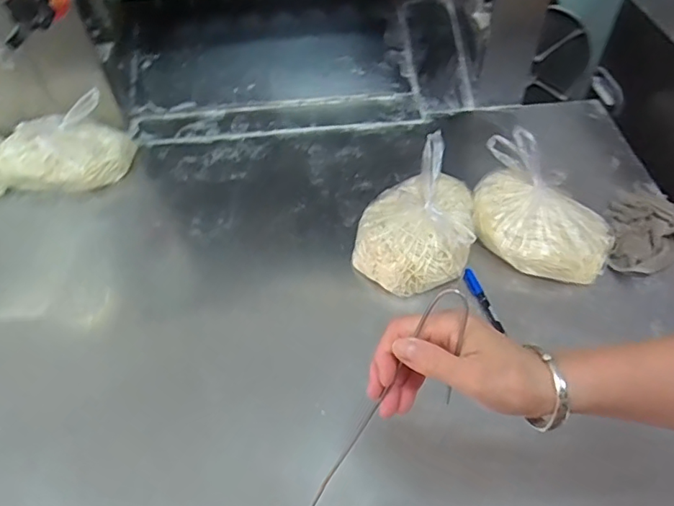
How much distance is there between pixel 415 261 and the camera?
0.72 metres

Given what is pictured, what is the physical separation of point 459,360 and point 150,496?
44.3cm

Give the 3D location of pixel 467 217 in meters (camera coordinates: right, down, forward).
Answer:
(0.185, -0.051, 0.758)

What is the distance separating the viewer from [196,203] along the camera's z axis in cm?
87.8

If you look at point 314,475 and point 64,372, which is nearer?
point 314,475

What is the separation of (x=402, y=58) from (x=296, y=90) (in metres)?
0.22

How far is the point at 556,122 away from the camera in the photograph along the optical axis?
0.99 metres

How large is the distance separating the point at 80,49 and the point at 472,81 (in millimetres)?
698

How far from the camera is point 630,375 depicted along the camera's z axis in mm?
351

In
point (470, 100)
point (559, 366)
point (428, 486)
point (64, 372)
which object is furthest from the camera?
point (470, 100)

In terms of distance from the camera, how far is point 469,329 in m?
0.36

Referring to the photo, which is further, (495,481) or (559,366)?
(495,481)

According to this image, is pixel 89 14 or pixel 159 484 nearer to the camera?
pixel 159 484

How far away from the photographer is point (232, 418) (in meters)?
0.67

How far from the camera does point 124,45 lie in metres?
1.11

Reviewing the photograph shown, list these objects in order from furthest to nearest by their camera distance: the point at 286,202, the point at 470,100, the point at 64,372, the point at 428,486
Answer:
the point at 470,100
the point at 286,202
the point at 64,372
the point at 428,486

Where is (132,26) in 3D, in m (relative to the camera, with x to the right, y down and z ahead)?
(-0.417, -0.461, 1.090)

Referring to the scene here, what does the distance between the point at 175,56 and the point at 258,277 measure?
568mm

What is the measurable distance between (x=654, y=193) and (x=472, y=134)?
1.080 feet

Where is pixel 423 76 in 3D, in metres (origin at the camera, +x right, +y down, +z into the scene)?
(0.173, -0.353, 1.072)

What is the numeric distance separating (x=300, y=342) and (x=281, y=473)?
0.17 m

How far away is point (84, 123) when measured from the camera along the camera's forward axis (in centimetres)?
95.7

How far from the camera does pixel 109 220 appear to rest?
873mm
